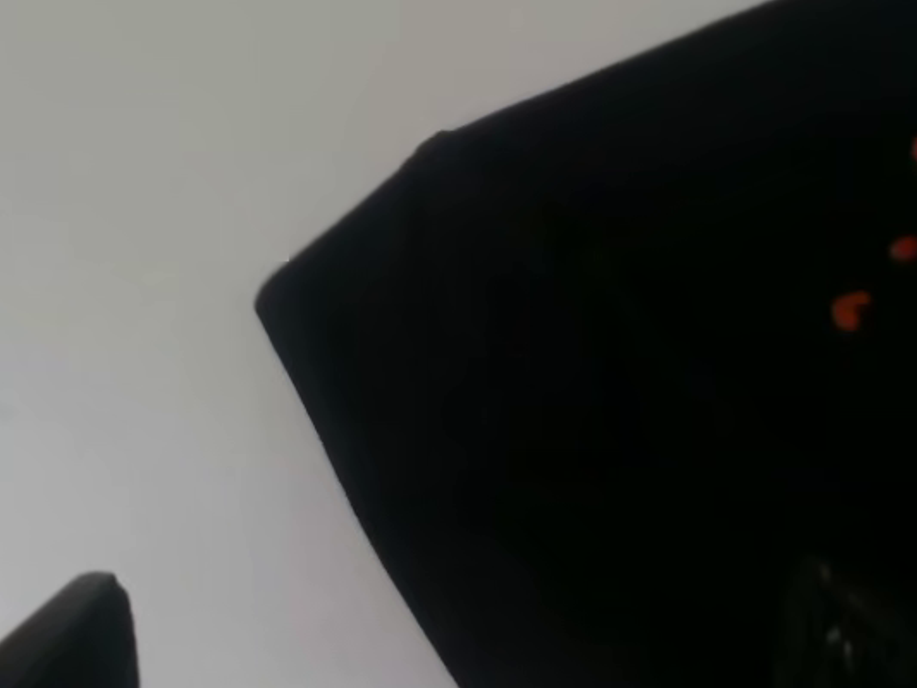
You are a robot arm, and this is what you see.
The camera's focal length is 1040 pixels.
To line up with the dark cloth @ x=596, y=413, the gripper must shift right.
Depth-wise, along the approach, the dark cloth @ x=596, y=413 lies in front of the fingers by 8 centimetres.
